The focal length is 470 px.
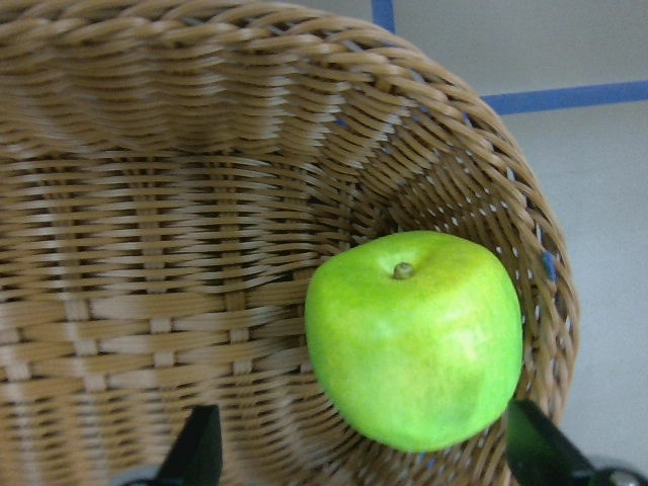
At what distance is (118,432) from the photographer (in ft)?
0.71

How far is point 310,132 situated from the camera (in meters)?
0.19

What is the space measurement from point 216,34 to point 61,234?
0.11 m

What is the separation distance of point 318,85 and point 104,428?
17.8 cm

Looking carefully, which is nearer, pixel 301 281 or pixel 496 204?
pixel 496 204

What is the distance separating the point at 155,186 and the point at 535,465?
0.568ft

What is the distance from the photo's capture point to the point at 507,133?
0.545ft

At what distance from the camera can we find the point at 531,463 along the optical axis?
12.8 centimetres

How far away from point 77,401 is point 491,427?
18.2cm

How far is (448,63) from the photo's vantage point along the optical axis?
0.23 metres

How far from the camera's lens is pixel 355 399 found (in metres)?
0.16

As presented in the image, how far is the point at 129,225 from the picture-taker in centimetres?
20.4

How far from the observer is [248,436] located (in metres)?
0.23

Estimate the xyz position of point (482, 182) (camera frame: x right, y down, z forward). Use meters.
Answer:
(0.057, -0.022, 0.173)

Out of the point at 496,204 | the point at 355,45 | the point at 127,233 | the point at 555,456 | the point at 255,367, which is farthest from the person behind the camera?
the point at 255,367

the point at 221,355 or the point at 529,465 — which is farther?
the point at 221,355

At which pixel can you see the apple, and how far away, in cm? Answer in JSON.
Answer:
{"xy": [416, 338], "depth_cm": 15.1}

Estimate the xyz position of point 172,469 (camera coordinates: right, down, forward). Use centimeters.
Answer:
(-3.6, 5.4, 11.1)
